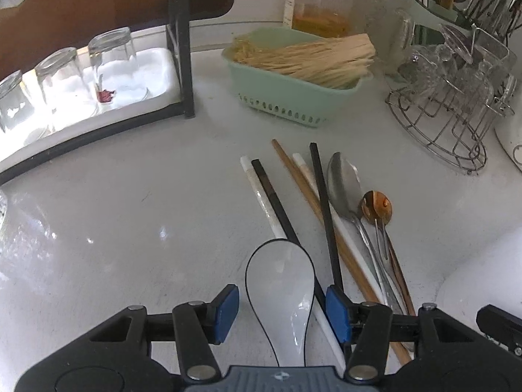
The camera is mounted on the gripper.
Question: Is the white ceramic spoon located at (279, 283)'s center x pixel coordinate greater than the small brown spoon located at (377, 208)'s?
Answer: No.

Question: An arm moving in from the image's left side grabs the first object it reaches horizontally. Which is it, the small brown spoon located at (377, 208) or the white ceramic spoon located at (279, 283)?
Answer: The white ceramic spoon.

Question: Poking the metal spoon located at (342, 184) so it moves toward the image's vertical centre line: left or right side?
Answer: Right.

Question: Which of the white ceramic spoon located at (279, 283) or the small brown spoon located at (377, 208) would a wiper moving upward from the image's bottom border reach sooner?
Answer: The white ceramic spoon.

